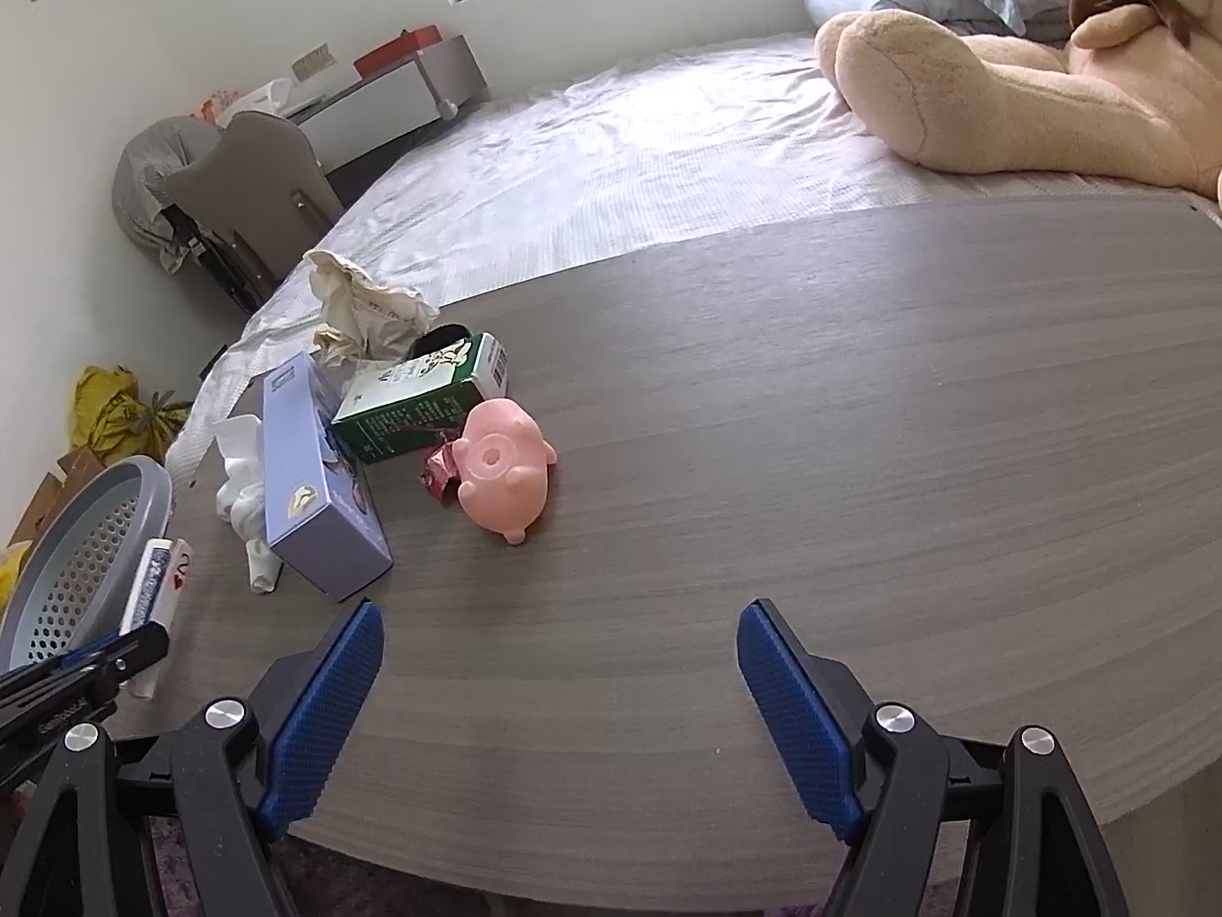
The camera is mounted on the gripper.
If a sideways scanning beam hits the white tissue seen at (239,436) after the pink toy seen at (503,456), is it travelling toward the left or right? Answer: left
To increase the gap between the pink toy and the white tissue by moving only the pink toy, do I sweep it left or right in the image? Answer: right
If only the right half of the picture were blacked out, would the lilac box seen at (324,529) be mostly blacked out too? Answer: no
